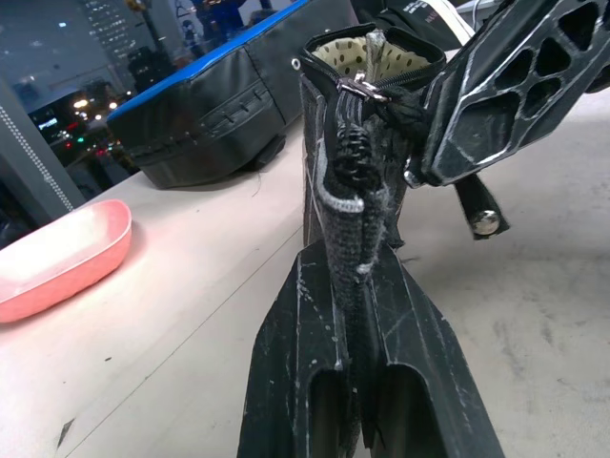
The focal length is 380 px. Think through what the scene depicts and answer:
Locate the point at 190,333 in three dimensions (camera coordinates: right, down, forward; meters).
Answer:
(-0.071, 0.066, 0.234)

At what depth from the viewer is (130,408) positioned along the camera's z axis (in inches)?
7.76

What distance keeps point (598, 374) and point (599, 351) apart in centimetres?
1.0

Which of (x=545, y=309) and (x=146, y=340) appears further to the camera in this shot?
(x=146, y=340)

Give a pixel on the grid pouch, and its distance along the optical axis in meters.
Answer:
(355, 143), 0.066 meters

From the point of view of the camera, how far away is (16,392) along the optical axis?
0.797ft

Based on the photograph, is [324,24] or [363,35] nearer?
[363,35]

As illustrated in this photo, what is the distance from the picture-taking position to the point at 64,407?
0.215m

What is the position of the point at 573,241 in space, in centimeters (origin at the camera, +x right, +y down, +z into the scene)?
(13.4, 0.7, 18.4)

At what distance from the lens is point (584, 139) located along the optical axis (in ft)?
0.839

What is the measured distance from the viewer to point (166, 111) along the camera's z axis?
1.263 ft

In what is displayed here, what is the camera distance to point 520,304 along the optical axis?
0.544ft

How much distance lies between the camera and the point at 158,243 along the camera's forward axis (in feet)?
1.214

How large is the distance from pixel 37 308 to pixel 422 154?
13.71 inches

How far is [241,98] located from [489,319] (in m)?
0.319

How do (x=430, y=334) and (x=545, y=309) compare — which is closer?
(x=430, y=334)

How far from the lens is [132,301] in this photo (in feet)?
0.963

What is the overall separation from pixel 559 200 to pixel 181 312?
0.246m
